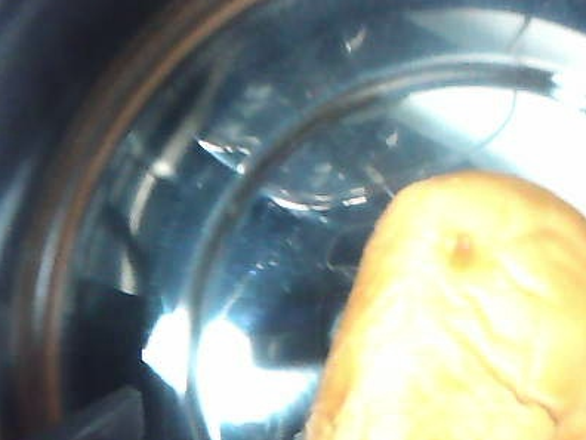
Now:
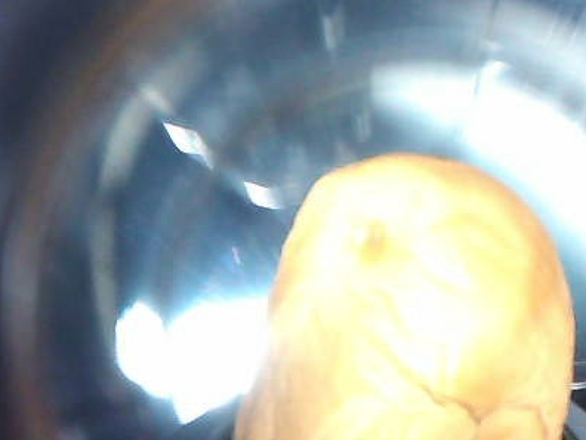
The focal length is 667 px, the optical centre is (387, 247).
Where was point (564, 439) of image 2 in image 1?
on the gripper
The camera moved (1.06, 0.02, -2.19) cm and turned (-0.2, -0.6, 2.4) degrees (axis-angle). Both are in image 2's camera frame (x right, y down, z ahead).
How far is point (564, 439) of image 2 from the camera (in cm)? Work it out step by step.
Same point in image 1: it moves with the camera, so can't triangulate
Depth ≈ 10.2 cm
